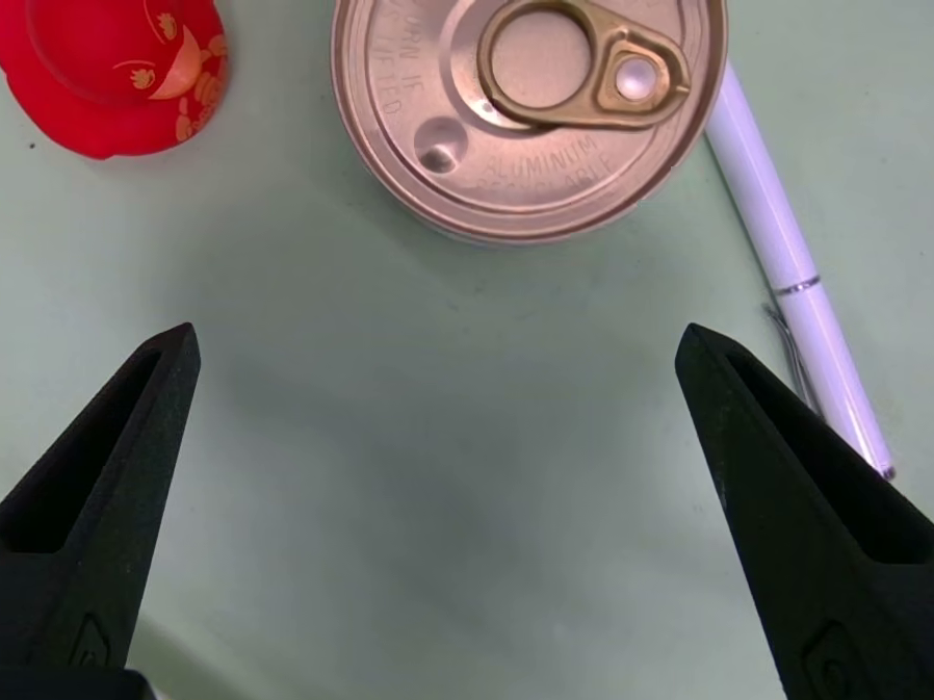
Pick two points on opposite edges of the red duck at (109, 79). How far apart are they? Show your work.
Physical size ≈ 4.5 cm
Edges: (5, 79), (227, 79)
Size in the image = 227 - 5 = 222 px
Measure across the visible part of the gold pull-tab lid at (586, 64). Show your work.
Physical size ≈ 3.6 cm
Edges: (476, 62), (686, 66)
Size in the image = sqrt((686 - 476)^2 + (66 - 62)^2) = 210 px
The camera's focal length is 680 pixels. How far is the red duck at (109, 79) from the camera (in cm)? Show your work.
Depth = focal length * physical size / size in the image = 680 * 4.5 / 222 = 13.8 cm
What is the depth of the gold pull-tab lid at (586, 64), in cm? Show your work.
Depth = focal length * physical size / size in the image = 680 * 3.6 / 210 = 11.7 cm
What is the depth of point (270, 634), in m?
0.168
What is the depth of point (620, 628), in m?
0.162
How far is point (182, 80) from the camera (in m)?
0.134
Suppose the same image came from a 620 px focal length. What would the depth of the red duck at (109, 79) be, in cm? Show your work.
Depth = focal length * physical size / size in the image = 620 * 4.5 / 222 = 12.6 cm
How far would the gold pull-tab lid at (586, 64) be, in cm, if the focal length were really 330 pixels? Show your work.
Depth = focal length * physical size / size in the image = 330 * 3.6 / 210 = 5.7 cm
